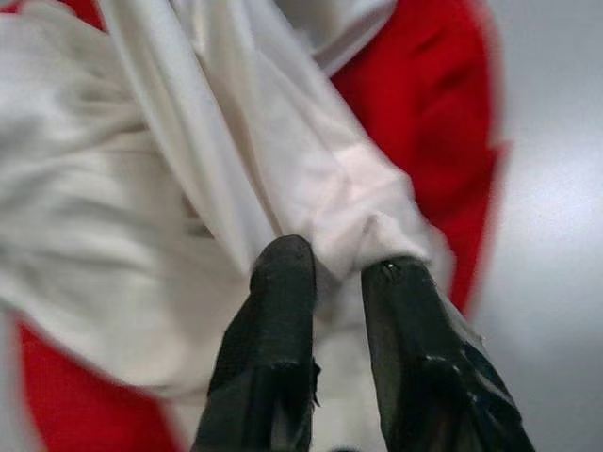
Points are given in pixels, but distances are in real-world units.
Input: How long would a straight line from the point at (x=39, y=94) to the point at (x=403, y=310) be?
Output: 16.7 cm
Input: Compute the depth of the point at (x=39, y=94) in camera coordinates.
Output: 15.5 cm
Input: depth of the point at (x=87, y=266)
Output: 16.6 cm
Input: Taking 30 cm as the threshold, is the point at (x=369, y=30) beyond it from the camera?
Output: no
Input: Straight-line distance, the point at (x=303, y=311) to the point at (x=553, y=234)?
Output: 14.7 cm
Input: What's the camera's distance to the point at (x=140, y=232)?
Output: 15.9 cm
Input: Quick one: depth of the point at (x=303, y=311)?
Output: 6.8 cm
